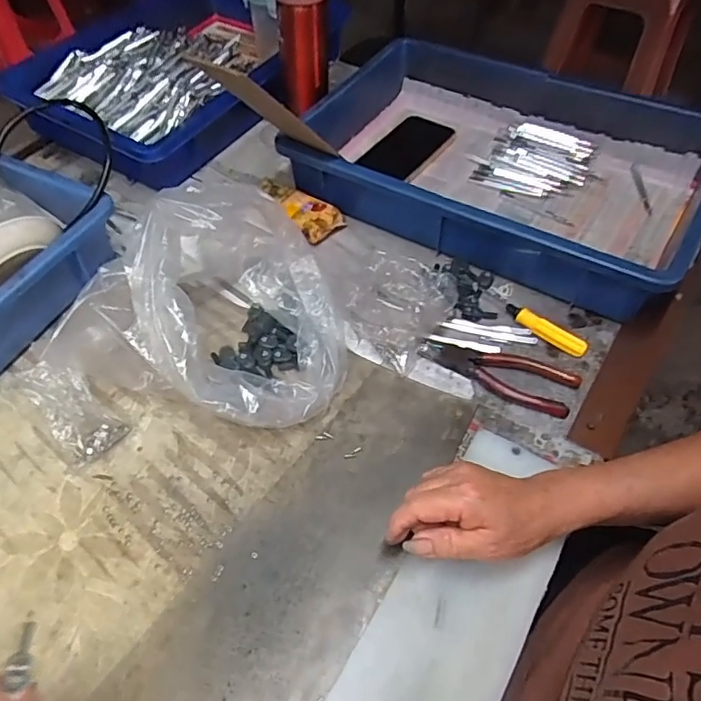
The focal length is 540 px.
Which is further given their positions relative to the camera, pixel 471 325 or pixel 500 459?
pixel 471 325

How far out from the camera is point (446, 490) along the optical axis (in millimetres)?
366

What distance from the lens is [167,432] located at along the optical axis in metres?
0.473

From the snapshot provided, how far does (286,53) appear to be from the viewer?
0.682 m

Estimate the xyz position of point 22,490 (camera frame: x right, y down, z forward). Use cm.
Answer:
(-27.7, 11.8, 43.9)

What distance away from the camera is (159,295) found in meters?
0.437

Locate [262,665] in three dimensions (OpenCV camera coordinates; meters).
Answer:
(-0.060, 0.216, 0.359)

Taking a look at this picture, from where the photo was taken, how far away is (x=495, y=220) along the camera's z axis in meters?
0.522

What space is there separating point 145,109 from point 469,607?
2.079ft

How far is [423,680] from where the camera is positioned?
1.129 ft

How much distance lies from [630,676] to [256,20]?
87.7cm

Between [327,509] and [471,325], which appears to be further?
[471,325]

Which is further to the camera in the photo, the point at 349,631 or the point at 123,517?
the point at 123,517

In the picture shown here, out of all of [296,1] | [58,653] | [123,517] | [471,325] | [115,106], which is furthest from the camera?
[115,106]

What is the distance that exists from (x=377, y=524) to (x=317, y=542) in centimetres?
4.9

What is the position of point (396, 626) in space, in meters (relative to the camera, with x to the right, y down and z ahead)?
(0.031, 0.190, 0.366)

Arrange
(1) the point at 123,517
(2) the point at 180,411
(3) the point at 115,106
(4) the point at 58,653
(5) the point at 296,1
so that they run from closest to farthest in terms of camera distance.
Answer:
1. (4) the point at 58,653
2. (1) the point at 123,517
3. (2) the point at 180,411
4. (5) the point at 296,1
5. (3) the point at 115,106

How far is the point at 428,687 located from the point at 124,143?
603 mm

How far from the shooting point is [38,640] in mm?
368

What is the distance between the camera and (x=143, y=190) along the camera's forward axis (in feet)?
2.222

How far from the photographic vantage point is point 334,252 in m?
0.613

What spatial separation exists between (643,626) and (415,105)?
2.226ft

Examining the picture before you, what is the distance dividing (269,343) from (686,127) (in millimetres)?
495
